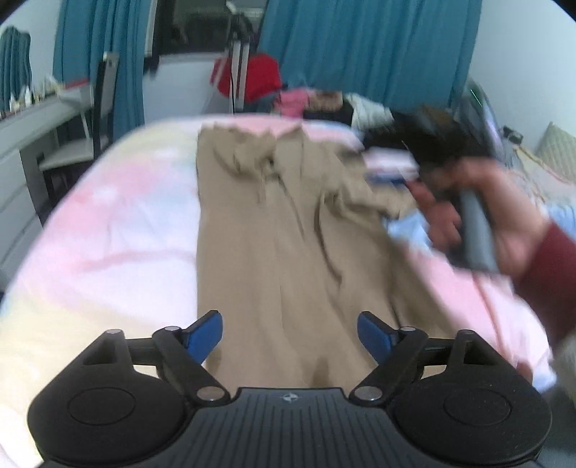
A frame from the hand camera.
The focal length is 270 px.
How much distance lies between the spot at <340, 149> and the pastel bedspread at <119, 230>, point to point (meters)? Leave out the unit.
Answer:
0.507
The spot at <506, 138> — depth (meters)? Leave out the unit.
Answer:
1.315
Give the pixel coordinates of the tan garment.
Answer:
<284, 230>
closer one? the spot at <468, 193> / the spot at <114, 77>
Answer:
spot at <468, 193>
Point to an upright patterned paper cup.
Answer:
No upright patterned paper cup in this image.
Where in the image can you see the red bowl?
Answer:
Not in view.
